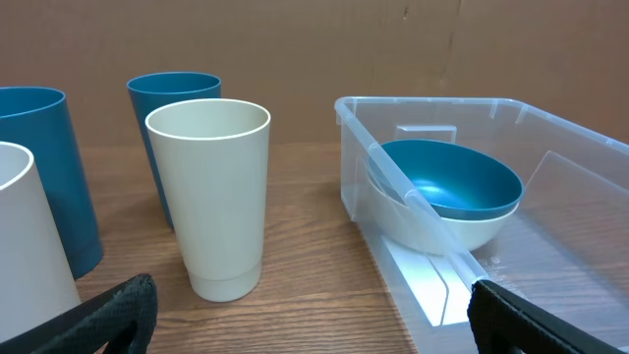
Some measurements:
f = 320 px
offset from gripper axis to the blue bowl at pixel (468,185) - 195 mm right, 116 mm down
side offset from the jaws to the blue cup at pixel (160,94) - 139 mm left
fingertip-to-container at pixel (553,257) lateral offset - 277 mm right
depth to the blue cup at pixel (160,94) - 286 mm
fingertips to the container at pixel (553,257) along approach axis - 219 mm
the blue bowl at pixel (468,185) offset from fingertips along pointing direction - 292 mm
